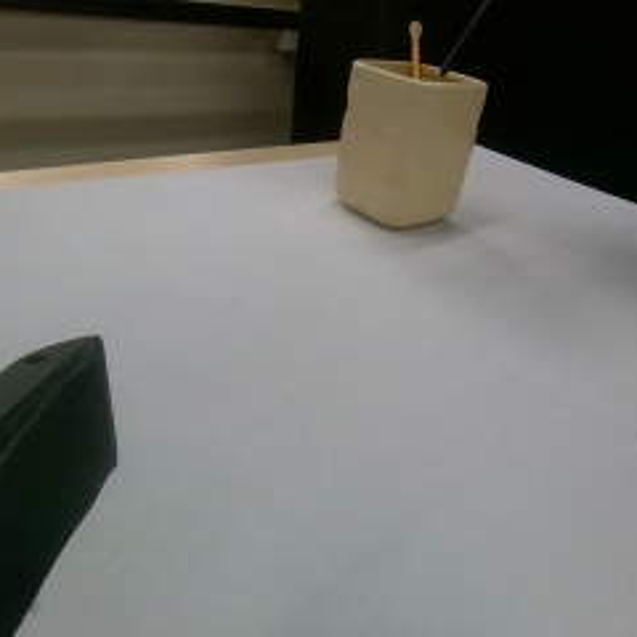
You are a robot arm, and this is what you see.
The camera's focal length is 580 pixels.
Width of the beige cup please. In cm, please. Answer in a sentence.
I'd estimate 9.7 cm.
